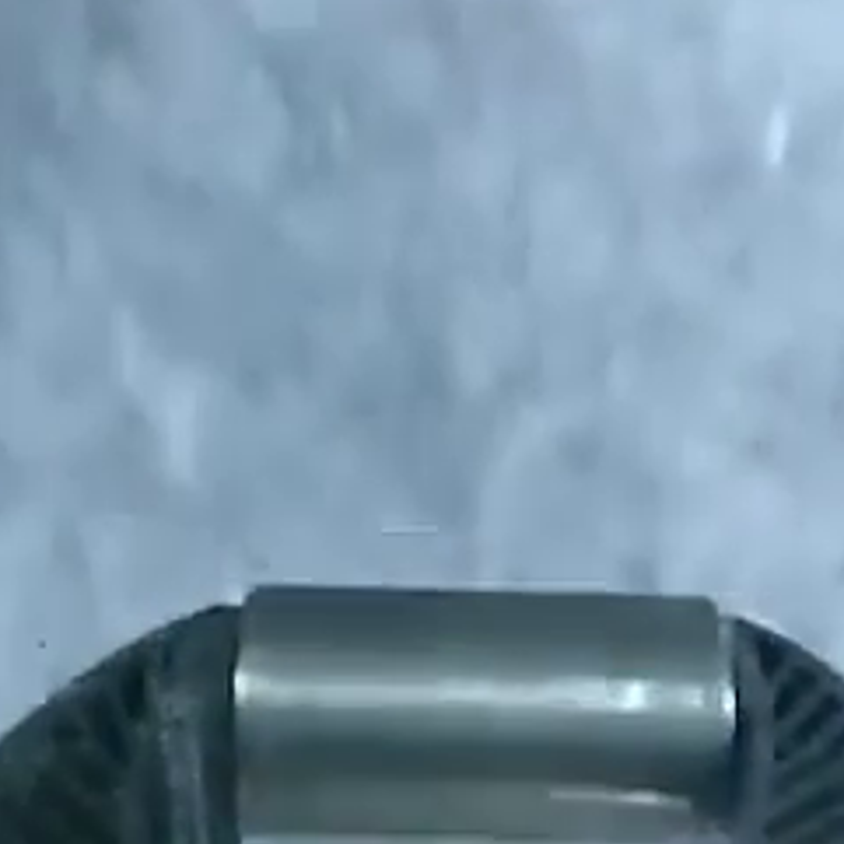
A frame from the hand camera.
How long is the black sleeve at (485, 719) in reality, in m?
Probably 0.035 metres.
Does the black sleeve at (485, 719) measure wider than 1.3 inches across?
no
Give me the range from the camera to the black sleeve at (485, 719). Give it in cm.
Estimated at 11.0 centimetres.
